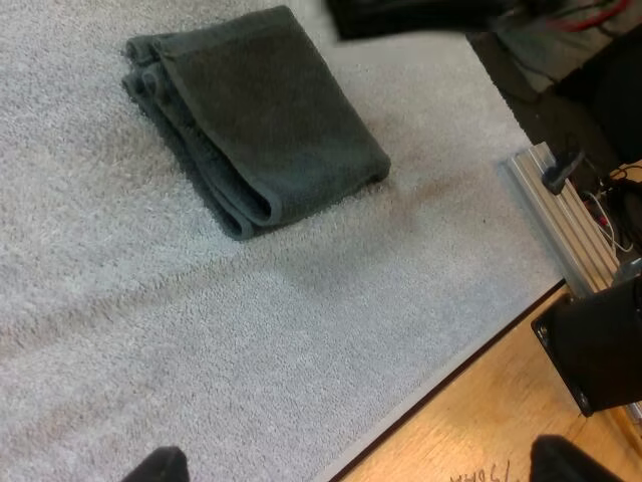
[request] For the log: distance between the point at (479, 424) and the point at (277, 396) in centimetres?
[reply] 15.6 centimetres
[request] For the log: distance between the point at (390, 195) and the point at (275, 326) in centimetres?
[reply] 15.5 centimetres
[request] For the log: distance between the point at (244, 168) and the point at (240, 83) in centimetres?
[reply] 6.6 centimetres
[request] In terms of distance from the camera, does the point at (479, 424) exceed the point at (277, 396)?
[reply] Yes
